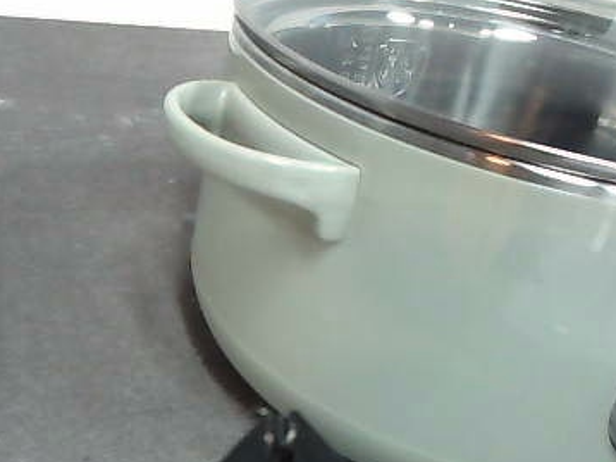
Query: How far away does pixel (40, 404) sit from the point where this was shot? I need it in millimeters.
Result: 289 millimeters.
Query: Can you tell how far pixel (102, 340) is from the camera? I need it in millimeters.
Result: 328 millimeters.
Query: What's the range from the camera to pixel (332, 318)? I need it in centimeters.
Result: 24.4 centimeters.
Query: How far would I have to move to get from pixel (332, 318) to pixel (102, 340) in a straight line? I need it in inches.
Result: 5.1 inches.
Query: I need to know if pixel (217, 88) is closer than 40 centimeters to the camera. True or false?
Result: True.
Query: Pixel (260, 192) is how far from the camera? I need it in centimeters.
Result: 22.1 centimeters.
